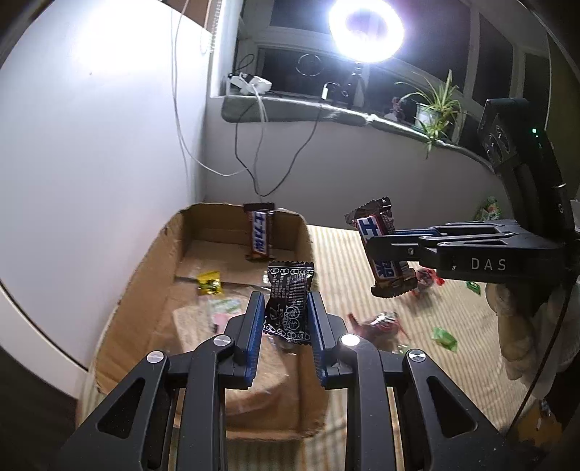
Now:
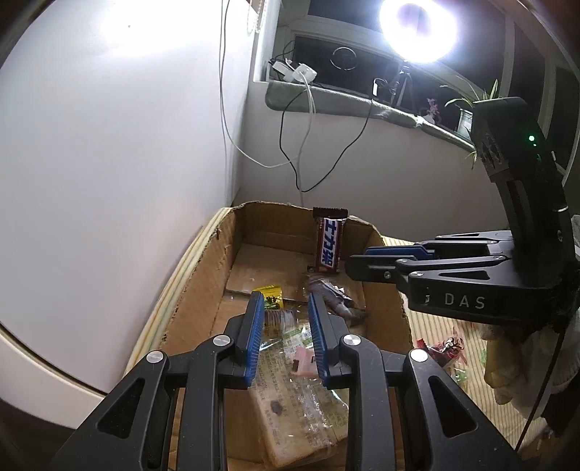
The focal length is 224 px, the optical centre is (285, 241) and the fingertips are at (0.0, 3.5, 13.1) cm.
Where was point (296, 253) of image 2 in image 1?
[237, 245]
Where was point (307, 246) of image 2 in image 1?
[247, 239]
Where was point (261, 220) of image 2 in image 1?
[207, 219]
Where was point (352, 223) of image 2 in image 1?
[281, 214]
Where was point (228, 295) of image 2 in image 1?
[178, 281]
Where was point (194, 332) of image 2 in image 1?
[148, 306]
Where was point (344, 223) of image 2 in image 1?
[272, 214]
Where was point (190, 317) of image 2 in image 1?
[141, 296]
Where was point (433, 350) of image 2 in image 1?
[364, 324]
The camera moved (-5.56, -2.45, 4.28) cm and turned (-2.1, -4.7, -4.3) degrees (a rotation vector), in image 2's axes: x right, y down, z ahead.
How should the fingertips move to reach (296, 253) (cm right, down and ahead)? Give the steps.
Same point in image 1: (237, 245)
Lens distortion: small
Corrected for the turn = (237, 245) rotated by (2.1, 4.7, 4.3) degrees = (256, 234)
Parallax in x = 256 − 296 = -40 px
Pixels from centre = 256 − 285 = -29 px
Depth = (focal length × move right − pixels from centre × move ahead) ÷ parallax = (224 × (-5.56) − (-29) × 4.28) ÷ (-40) = (-1245.44 − (-124.12)) ÷ (-40) = -1121.32 ÷ (-40) = 28.0 cm
Right of the camera = (x − centre x) × depth ÷ focal length = (296 − 285) × 28.0 ÷ 224 = 1.4 cm
Down from the camera = (y − centre y) × depth ÷ focal length = (253 − 241) × 28.0 ÷ 224 = 1.5 cm
From the fingertips = (right, down, depth) − fingertips = (1.4, 1.5, 28.0) − (0.0, 3.5, 13.1) = (1.4, -2.0, 14.9) cm
Is that point where the fingertips would close? no
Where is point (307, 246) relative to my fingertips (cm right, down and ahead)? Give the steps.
Same point in image 1: (247, 239)
Lens distortion: small
Corrected for the turn = (247, 239) rotated by (2.1, 4.7, 4.3) degrees = (266, 229)
Parallax in x = 266 − 307 = -41 px
Pixels from centre = 266 − 285 = -19 px
Depth = (focal length × move right − pixels from centre × move ahead) ÷ parallax = (224 × (-5.56) − (-19) × 4.28) ÷ (-41) = (-1245.44 − (-81.32)) ÷ (-41) = -1164.12 ÷ (-41) = 28.4 cm
Right of the camera = (x − centre x) × depth ÷ focal length = (307 − 285) × 28.4 ÷ 224 = 2.8 cm
Down from the camera = (y − centre y) × depth ÷ focal length = (246 − 241) × 28.4 ÷ 224 = 0.6 cm
From the fingertips = (right, down, depth) − fingertips = (2.8, 0.6, 28.4) − (0.0, 3.5, 13.1) = (2.8, -2.9, 15.3) cm
Is that point where the fingertips would close? no
